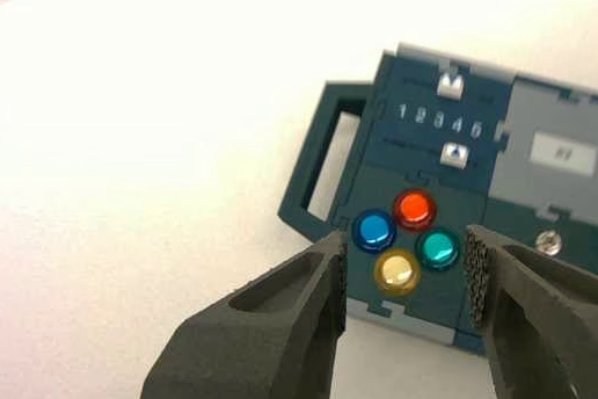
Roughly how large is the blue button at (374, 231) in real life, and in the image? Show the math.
Real size ~ 3.1 cm
Edges: (352, 231), (395, 231)
Size in pixels = 395 - 352 = 43 px
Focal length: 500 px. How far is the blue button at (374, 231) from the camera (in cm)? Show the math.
Depth = focal length * real size / size in pixels = 500 * 3.1 / 43 = 36.0 cm
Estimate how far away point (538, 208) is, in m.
0.376
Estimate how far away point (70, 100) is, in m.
0.515
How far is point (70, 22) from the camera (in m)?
0.547
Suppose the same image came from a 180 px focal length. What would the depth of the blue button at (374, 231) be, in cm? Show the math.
Depth = focal length * real size / size in pixels = 180 * 3.1 / 43 = 13.0 cm
